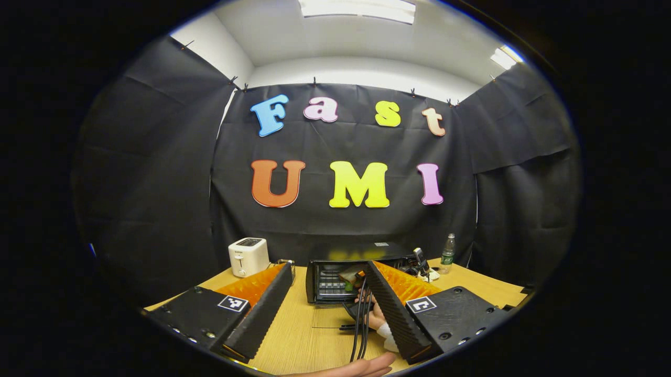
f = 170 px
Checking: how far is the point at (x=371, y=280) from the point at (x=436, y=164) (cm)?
Approximately 103.0cm.

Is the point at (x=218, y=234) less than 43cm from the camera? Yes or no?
no

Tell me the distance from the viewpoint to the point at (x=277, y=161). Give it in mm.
876mm from the camera.

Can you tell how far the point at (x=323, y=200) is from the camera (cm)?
About 85.5cm from the camera.

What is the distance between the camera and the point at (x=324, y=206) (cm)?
Approximately 84.8cm.

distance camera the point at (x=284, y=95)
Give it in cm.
I'd estimate 97.0cm.

